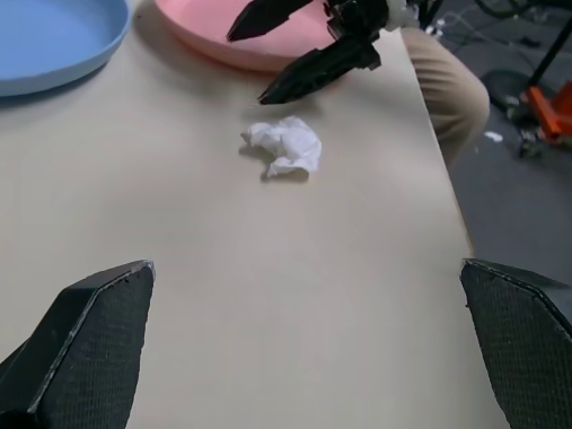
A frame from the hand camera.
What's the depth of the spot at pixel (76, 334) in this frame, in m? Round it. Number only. 0.06
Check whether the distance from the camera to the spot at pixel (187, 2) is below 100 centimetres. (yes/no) Yes
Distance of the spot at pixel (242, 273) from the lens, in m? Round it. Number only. 0.23
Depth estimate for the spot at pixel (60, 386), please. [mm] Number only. 58
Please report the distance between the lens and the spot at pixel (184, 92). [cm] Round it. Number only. 33
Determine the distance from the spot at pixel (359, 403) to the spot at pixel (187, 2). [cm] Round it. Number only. 38
